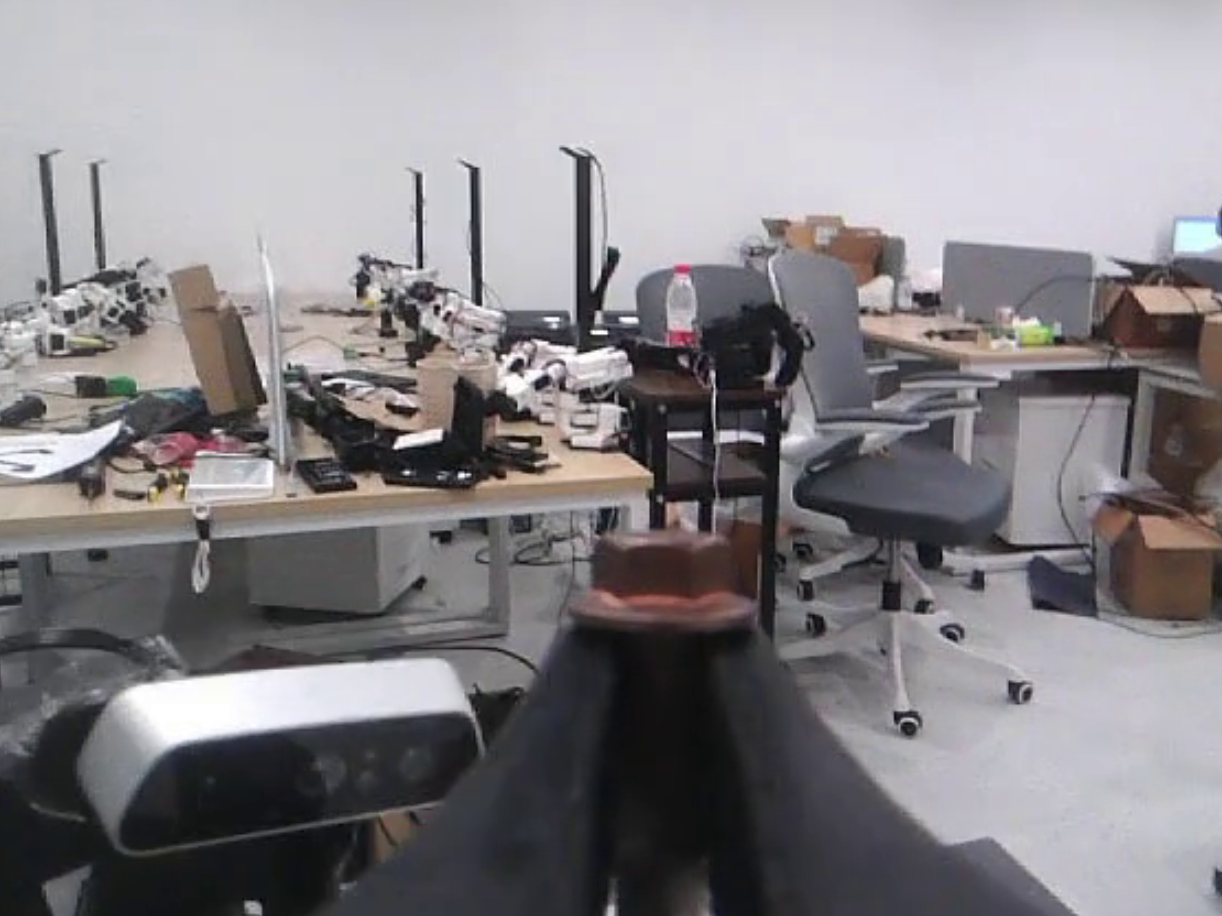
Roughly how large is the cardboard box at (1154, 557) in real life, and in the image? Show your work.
Real size ≈ 30.2 cm
Edges: (1145, 618), (1162, 511)
Apparent size = √((1162 − 1145)² + (618 − 511)²) = 108 px
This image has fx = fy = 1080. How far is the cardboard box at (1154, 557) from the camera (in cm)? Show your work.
Distance = focal length × real size ÷ apparent size = 1080 × 30.2 ÷ 108 = 302.0 cm
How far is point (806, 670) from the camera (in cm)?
269.6
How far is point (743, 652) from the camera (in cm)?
10.9
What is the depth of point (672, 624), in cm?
10.7
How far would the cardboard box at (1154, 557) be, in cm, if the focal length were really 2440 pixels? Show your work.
Distance = focal length × real size ÷ apparent size = 2440 × 30.2 ÷ 108 = 682.3 cm
